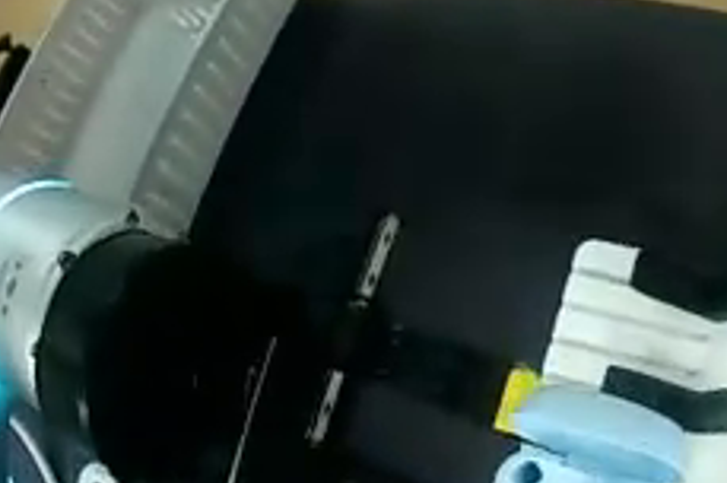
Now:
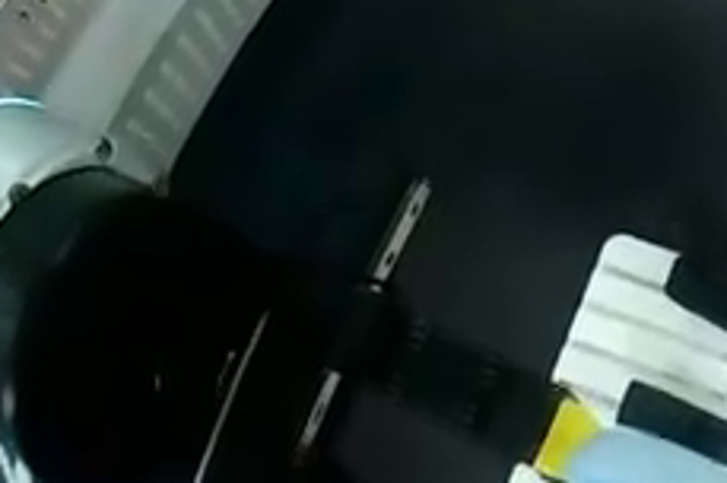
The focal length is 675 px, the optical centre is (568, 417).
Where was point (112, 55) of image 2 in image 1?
[122, 131]
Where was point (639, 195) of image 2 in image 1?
[607, 203]
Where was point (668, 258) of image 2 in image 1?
[631, 254]
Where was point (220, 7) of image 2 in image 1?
[214, 79]
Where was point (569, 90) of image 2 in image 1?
[534, 117]
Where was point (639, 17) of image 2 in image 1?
[590, 41]
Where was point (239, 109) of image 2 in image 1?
[244, 169]
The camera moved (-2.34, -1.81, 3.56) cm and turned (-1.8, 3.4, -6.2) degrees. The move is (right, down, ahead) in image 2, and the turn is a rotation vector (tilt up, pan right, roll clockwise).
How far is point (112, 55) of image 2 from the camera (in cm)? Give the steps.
Same point in image 1: (122, 131)
Lens distortion: too large to triangulate
Depth by eye: about 37.6 cm
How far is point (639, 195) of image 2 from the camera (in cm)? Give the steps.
Same point in image 1: (607, 203)
Lens distortion: too large to triangulate
Depth by eye: about 32.7 cm
